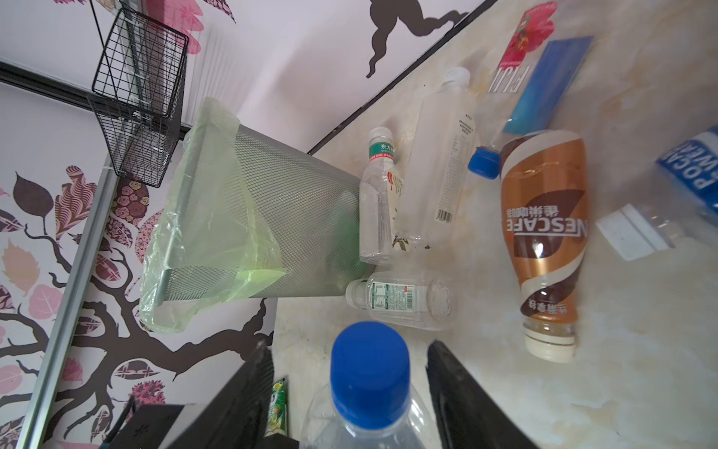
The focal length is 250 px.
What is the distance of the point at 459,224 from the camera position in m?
0.308

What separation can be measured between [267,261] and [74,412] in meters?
0.623

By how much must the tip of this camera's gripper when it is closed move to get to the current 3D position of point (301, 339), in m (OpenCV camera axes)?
(-0.107, 0.219, 0.481)

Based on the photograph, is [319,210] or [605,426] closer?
[605,426]

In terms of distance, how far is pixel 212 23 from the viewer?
0.443 m

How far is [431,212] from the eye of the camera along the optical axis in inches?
11.28

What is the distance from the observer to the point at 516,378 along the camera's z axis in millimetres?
229

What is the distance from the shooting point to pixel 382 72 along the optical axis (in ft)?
1.647

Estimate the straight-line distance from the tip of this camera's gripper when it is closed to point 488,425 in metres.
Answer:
0.049

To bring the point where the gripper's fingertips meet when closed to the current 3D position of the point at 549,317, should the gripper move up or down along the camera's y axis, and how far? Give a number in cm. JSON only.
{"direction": "down", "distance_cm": 2.3}

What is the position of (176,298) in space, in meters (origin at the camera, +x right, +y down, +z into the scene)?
(-0.177, 0.082, 0.259)

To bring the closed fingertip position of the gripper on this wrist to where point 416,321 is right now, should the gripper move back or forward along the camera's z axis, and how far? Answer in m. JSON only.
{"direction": "forward", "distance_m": 0.169}

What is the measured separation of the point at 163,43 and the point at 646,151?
68.4 cm

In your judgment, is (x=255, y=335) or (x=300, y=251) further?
(x=255, y=335)

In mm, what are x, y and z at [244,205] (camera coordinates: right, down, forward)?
(-114, -8, 274)

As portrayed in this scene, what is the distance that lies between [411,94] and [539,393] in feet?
1.305

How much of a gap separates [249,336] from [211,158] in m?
0.638

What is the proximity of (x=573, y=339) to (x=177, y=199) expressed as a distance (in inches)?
13.70

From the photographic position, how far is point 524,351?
228mm

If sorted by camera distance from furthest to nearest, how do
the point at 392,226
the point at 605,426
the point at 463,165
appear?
the point at 392,226, the point at 463,165, the point at 605,426

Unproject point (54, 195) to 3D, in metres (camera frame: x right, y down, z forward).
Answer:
(-0.658, -0.037, 0.561)

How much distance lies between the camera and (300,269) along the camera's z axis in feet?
1.131

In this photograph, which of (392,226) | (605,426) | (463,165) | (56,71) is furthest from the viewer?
(56,71)

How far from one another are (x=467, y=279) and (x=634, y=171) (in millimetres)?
161

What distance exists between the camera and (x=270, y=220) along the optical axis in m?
0.301

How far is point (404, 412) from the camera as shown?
8.8cm

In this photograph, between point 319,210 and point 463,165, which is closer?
point 463,165
